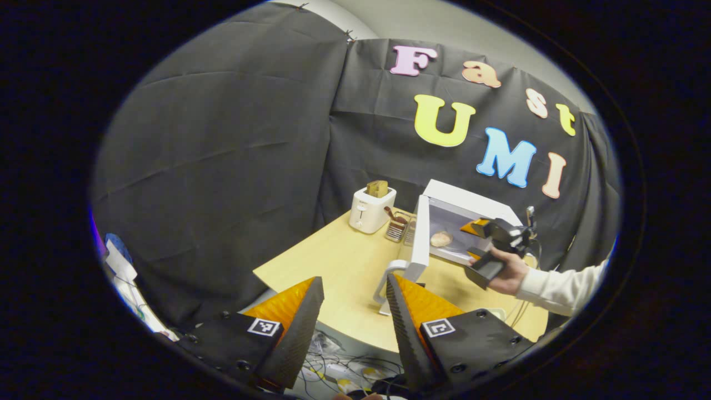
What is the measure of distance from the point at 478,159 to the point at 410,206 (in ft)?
1.790

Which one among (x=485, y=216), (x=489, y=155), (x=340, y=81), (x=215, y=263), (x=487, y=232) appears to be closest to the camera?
(x=487, y=232)

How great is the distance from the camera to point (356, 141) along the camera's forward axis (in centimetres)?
104.4

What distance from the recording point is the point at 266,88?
563 millimetres

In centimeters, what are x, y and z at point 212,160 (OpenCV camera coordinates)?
(-57.1, -19.2, 51.7)

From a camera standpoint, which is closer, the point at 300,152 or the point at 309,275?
the point at 309,275

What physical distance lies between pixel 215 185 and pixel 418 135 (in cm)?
106.7

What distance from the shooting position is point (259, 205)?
2.655ft

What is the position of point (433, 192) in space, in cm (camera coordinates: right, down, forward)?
(29.7, -4.6, 63.0)

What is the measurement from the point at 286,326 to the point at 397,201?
3.516 feet

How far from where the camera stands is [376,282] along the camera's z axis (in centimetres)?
51.2

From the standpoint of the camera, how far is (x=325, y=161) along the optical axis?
44.34 inches

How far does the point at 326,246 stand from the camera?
64.5 cm

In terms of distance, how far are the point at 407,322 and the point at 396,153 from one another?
3.399 feet

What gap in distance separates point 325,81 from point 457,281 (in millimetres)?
1312

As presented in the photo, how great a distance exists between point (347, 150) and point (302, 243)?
2.359 ft

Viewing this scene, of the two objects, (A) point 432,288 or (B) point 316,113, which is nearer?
(A) point 432,288

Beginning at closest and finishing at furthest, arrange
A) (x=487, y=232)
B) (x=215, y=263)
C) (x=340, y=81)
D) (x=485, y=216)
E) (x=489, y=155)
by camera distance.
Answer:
(x=487, y=232)
(x=485, y=216)
(x=215, y=263)
(x=489, y=155)
(x=340, y=81)

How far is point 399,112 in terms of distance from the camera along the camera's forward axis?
34.99 inches

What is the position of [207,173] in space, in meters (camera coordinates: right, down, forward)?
(-0.593, -0.135, 0.516)

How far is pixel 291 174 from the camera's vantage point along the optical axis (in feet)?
3.016

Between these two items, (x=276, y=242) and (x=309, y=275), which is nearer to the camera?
(x=309, y=275)

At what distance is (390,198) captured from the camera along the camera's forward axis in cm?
78.3
